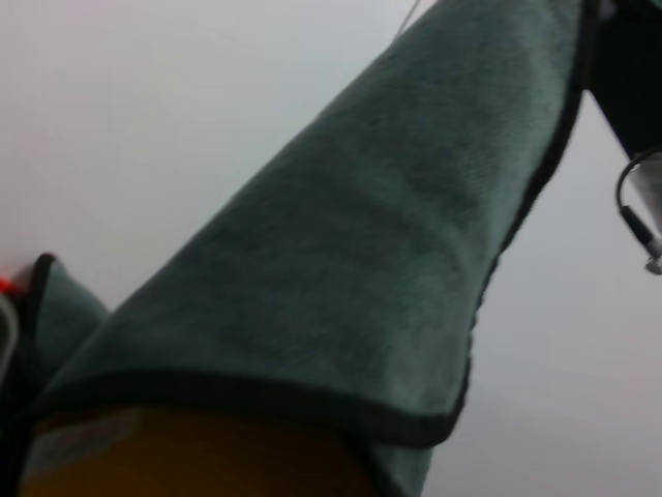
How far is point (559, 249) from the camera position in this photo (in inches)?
33.44

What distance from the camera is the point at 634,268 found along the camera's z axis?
79.9 cm

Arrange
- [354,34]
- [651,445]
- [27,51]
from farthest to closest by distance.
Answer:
[651,445], [354,34], [27,51]

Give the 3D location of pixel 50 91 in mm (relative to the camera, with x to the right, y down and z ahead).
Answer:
(-172, -101, 400)

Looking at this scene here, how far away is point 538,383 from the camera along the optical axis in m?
0.779

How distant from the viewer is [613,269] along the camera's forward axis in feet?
2.654

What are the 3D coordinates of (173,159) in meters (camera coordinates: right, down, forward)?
(-0.113, -0.069, 0.473)

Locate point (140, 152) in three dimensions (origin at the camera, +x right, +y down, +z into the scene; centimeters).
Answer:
(-13.2, -7.1, 45.3)

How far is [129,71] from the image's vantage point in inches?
17.07

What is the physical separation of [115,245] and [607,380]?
0.588 metres

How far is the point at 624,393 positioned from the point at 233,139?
21.35 inches

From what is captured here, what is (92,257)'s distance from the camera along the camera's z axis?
445 mm

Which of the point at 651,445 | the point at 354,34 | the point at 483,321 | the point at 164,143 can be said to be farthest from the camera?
the point at 483,321

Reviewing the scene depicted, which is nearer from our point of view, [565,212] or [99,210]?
[99,210]

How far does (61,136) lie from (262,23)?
0.186 m

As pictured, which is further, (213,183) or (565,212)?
(565,212)

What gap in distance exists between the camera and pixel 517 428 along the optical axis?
0.764 metres

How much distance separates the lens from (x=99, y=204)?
1.444 feet

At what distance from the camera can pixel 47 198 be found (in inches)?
16.27

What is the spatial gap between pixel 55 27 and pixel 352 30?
277 mm

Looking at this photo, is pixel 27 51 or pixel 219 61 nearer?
pixel 27 51

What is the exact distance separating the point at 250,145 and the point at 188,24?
0.107 metres

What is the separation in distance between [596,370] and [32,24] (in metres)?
0.686
